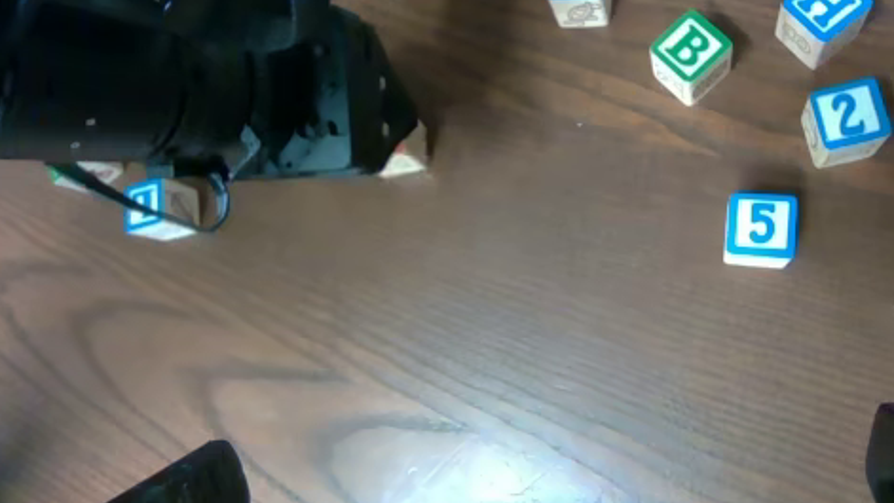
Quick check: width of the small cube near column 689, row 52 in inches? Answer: 1.4
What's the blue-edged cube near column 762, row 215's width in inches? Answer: 1.2
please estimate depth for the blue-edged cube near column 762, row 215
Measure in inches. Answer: 11.1
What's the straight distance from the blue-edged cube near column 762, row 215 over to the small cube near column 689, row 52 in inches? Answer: 3.5
